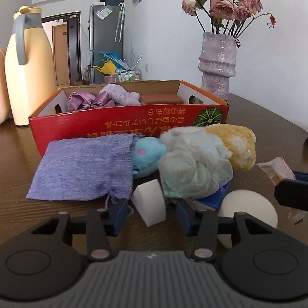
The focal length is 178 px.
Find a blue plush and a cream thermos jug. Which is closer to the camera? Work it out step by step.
Blue plush: at (146, 155), depth ≈ 19.4 cm
Cream thermos jug: at (28, 71), depth ≈ 29.1 cm
Comparison: 19.4 < 29.1
Closer: blue plush
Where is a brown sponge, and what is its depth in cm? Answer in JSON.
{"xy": [162, 97], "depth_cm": 41.8}
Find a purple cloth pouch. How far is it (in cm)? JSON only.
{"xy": [82, 170], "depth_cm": 17.5}
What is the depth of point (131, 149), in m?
0.187
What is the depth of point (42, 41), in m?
0.289
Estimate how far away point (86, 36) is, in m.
3.185
